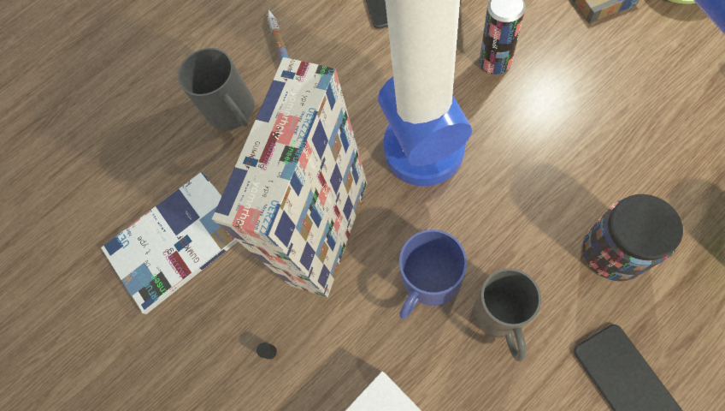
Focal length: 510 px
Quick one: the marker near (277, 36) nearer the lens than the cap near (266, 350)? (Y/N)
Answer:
N
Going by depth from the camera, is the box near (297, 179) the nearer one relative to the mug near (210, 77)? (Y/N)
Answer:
Y
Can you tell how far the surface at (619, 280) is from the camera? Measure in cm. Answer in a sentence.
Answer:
It's 69.7 cm away.
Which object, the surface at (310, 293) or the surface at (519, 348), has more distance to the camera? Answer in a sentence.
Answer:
It would be the surface at (310, 293).
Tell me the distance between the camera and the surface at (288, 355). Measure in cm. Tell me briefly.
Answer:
Approximately 72.3 cm.
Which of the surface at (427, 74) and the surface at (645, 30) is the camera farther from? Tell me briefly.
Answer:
The surface at (645, 30).
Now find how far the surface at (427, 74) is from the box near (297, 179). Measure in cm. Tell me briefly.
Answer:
About 18.8 cm apart.
